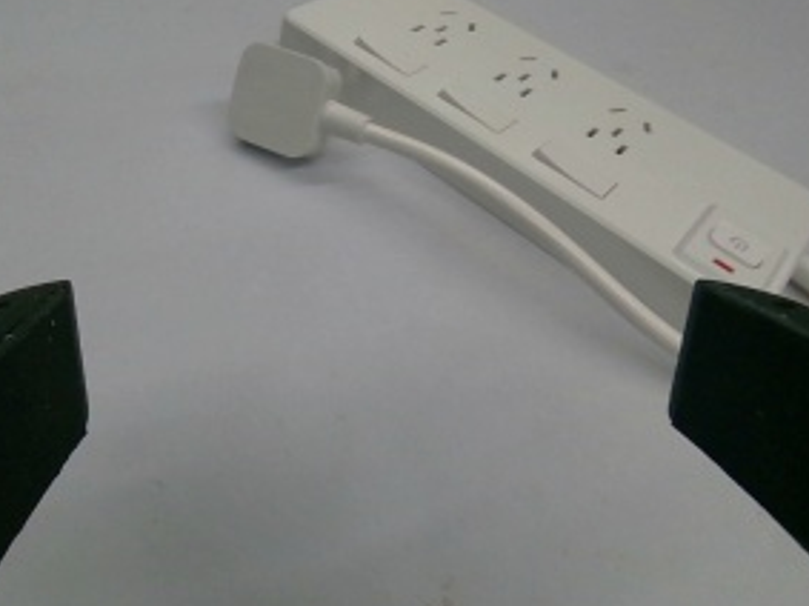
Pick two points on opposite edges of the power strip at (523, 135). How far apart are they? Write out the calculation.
Real span ≈ 21.2 cm
Edge pixels: (297, 9), (783, 281)
Span in pixels = √((783 - 297)² + (281 - 9)²) = 557 px
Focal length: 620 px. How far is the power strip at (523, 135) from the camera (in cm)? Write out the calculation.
Distance from the camera = focal length × real span / span in pixels = 620 × 21.2 / 557 = 23.6 cm
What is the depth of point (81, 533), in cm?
14.9
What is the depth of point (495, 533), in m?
0.163
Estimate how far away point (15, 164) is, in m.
0.221
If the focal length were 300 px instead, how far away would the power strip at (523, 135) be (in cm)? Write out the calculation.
Distance from the camera = focal length × real span / span in pixels = 300 × 21.2 / 557 = 11.4 cm
